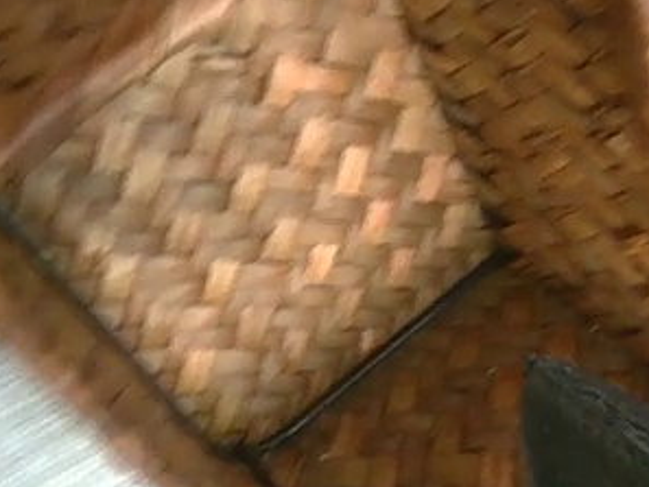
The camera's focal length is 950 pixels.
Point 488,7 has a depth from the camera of 17.4 centimeters.
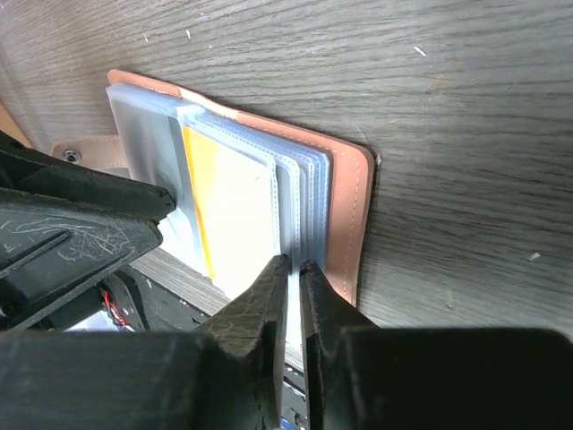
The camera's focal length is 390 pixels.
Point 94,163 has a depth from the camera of 24.5 centimeters.
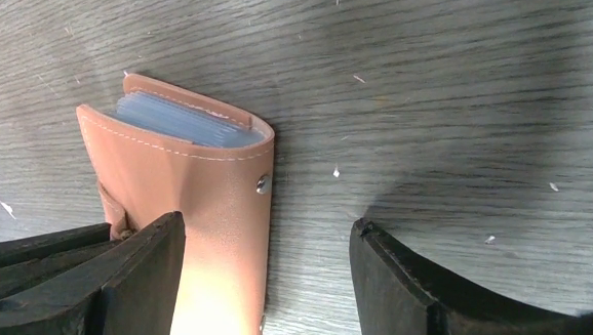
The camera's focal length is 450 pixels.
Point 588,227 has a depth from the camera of 11.4 centimeters.
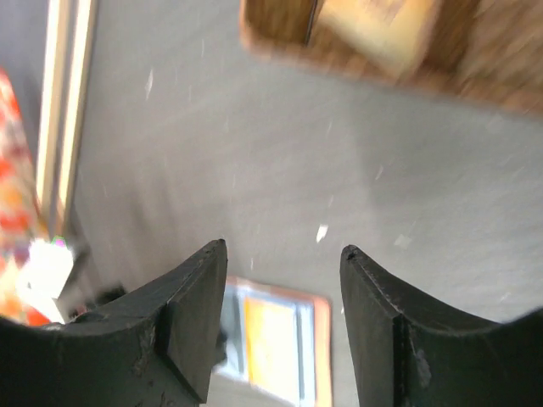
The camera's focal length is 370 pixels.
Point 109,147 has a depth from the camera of 44.6 centimeters.
